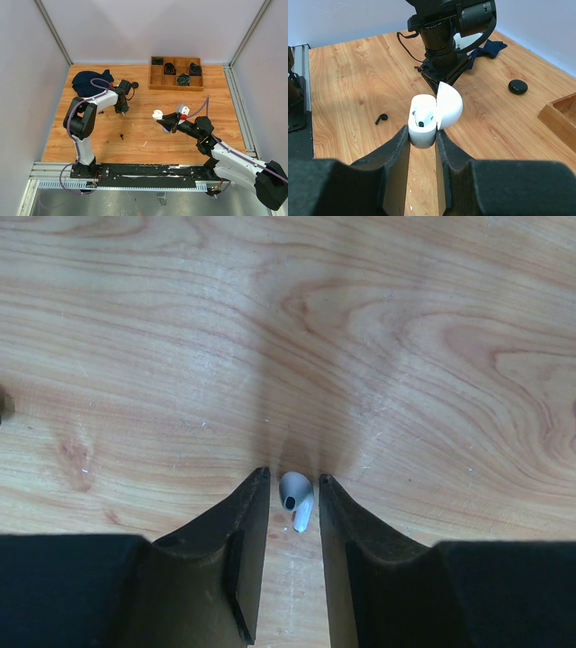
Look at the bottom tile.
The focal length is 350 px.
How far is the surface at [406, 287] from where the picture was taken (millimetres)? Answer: 115
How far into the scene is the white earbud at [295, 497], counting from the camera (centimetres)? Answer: 14.5
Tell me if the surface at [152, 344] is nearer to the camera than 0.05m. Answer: No
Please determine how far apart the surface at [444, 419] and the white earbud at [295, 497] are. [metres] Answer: 0.066
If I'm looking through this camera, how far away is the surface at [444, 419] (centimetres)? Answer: 13.7
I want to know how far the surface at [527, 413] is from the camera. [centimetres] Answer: 13.5
